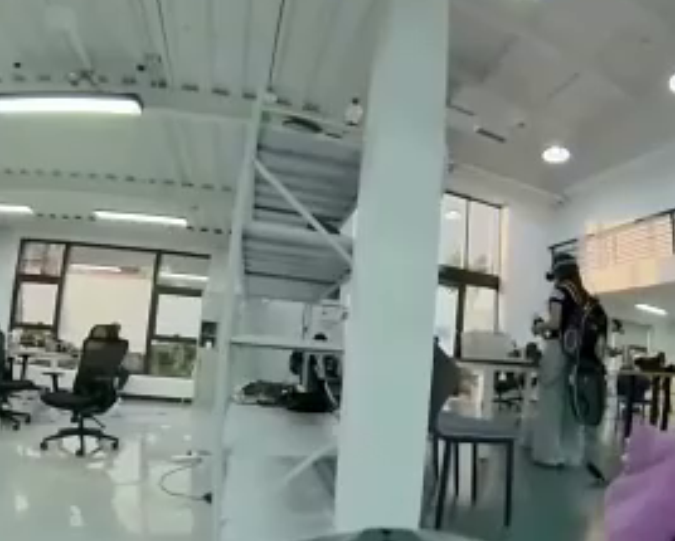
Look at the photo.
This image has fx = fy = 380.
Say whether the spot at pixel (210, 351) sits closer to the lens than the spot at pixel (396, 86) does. No
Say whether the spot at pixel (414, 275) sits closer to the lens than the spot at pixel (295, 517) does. Yes
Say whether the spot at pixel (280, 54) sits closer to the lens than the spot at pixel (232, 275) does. No
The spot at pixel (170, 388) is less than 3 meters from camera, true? No
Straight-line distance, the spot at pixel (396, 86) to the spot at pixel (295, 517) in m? 1.92 meters
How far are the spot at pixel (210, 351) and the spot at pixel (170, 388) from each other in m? 0.95 meters
